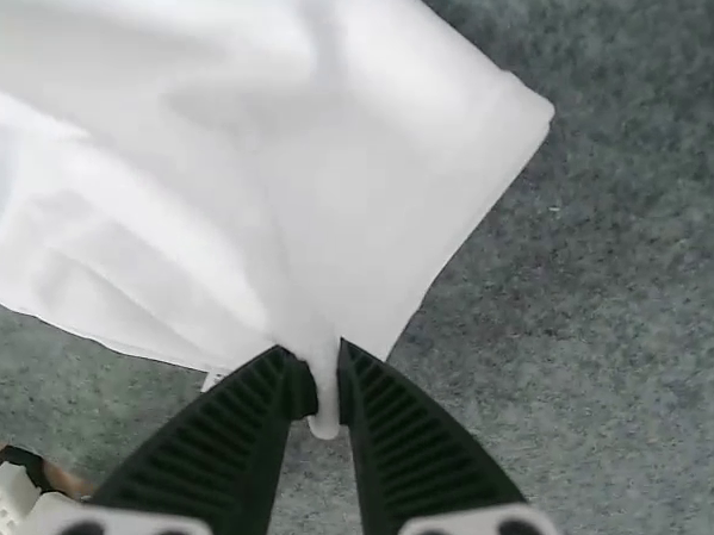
The point at (635, 489) has a depth from the camera of 253 millimeters.
In terms of distance to the camera, between the point at (480, 322) and the point at (304, 173) the larger belongs to the point at (480, 322).
The point at (562, 504) is at a depth of 259 millimeters.
Looking through the camera, the point at (430, 124) is about 167 millimeters away.
Measured from the camera, the point at (498, 49) is 172 millimeters away.
Along the camera's viewing axis, the point at (86, 459) is 247 millimeters out.
